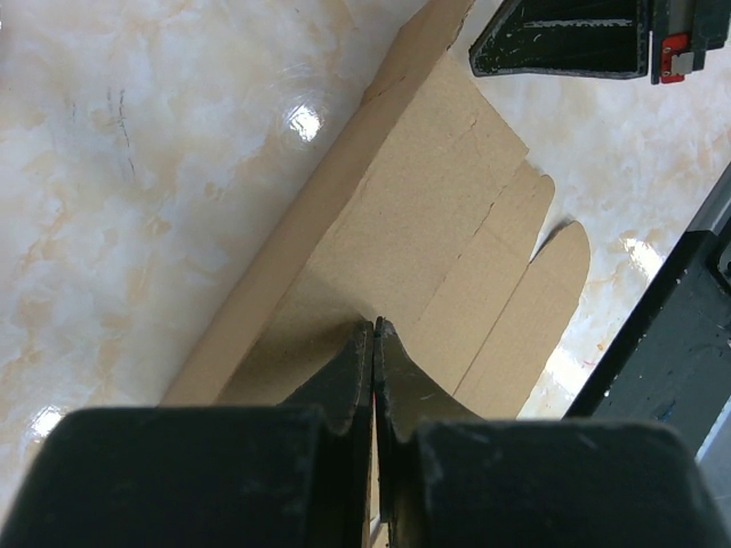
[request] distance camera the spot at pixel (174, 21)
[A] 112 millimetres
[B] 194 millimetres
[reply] [B]
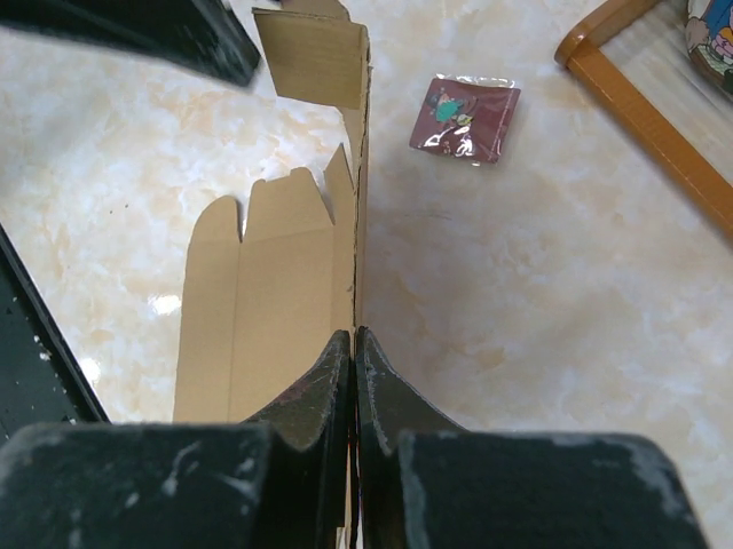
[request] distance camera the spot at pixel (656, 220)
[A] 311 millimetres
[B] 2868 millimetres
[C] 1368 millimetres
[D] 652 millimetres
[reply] [A]
